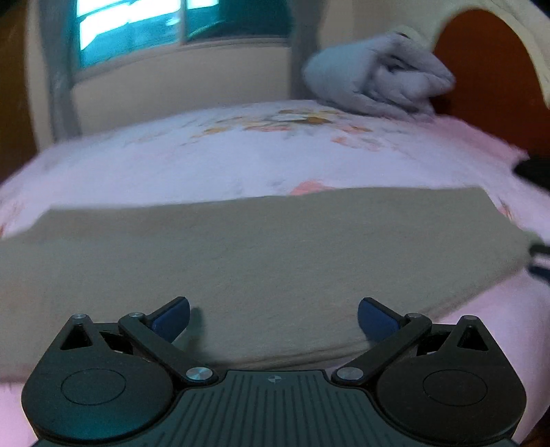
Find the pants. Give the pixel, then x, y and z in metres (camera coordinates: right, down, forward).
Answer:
(261,254), at (-0.012, 0.012, 0.211)

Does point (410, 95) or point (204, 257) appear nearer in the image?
point (204, 257)

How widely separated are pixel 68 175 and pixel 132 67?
1.278 m

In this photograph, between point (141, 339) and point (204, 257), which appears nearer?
point (141, 339)

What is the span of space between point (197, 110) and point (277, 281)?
3.684ft

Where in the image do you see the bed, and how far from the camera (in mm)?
[241,162], 408 mm

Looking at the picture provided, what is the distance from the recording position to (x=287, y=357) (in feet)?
0.449

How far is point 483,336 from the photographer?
0.215ft

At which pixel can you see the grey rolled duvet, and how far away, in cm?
(375,86), 74.5 cm

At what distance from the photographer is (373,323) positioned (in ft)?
0.387

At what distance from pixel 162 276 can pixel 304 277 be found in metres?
0.112

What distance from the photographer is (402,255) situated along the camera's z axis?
20.4cm

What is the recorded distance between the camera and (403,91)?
29.89 inches

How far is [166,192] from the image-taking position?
331 mm

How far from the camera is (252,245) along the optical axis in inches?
8.68

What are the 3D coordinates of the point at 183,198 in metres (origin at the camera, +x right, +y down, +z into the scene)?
(-0.118, -0.052, 0.308)

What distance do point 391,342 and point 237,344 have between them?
0.097 metres

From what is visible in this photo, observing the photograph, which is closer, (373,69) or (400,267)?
(400,267)

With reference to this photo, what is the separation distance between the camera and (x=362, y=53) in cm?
66.6

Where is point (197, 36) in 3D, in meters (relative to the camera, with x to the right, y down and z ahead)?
(-0.536, -1.380, 1.280)
